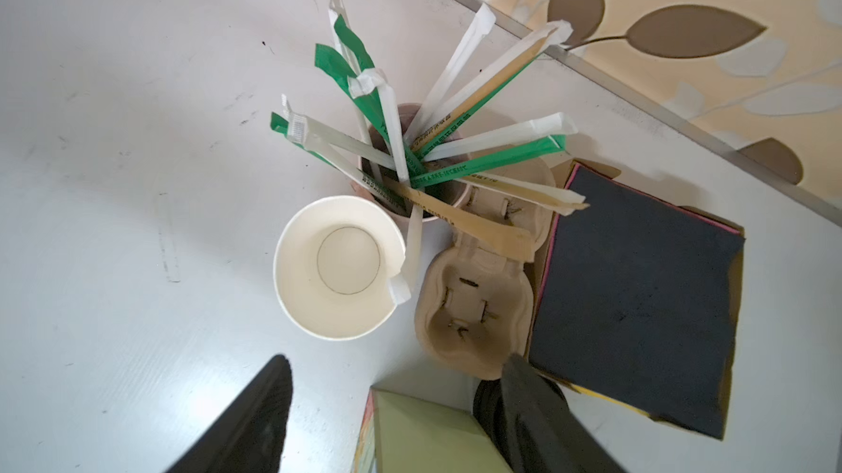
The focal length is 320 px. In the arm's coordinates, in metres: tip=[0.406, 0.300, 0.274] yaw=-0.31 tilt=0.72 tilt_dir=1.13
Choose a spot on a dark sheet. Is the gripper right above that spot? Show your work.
Dark sheet: pixel (634, 330)
Where the gripper would land: (366, 306)
Error right in the picture ~ 0.268 m
Error up in the picture ~ -0.017 m
Picture right, in the arm's axes = (cos(yaw), sin(yaw)) = (cos(-0.31), sin(-0.31)) = (0.952, -0.305)
Picture up, in the arm's axes = (-sin(yaw), cos(yaw)) = (0.305, 0.952)
Move = error right * picture right + error up * picture up = 0.268 * (0.952, -0.305) + (-0.017) * (0.305, 0.952) = (0.250, -0.098) m
Target = tip + move = (0.406, 0.300) + (0.250, -0.098) = (0.656, 0.202) m
Distance to move = sqrt(0.250**2 + (-0.098)**2) = 0.269 m
Lined up (within 0.02 m)? 0.269 >= 0.02, so no
